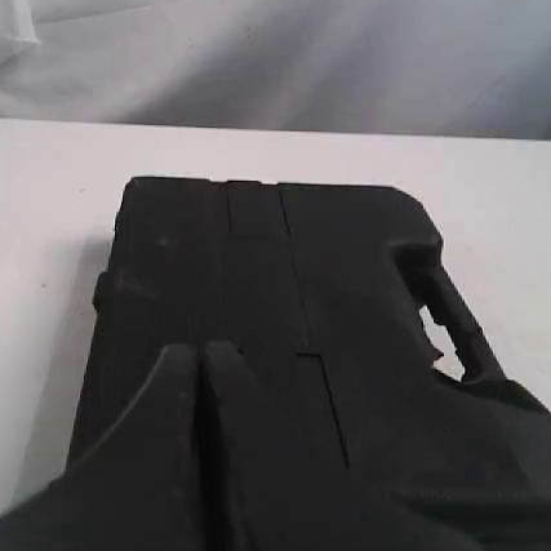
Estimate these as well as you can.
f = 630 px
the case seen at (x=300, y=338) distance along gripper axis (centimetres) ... 17.4
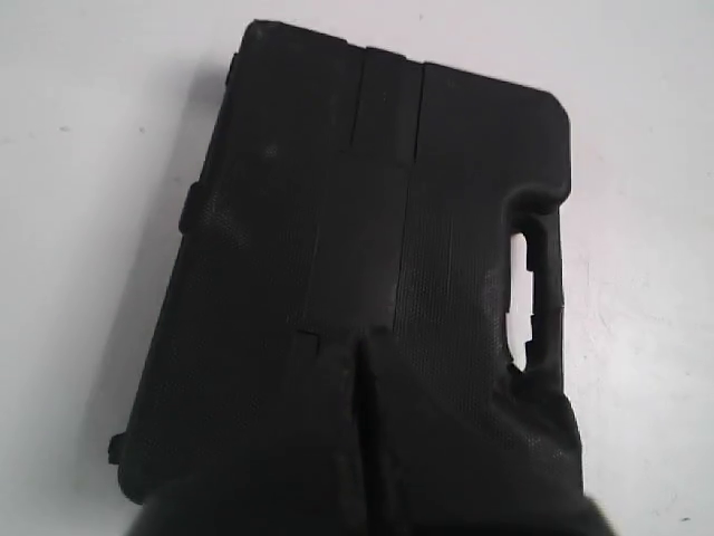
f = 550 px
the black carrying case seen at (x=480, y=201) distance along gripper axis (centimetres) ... 19.9
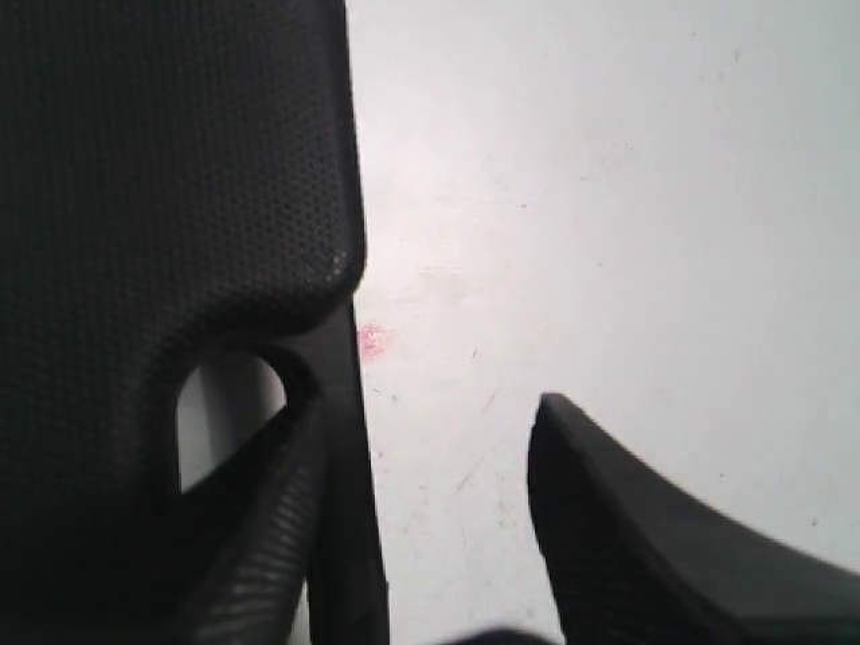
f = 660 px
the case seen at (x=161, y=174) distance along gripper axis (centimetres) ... 1.1
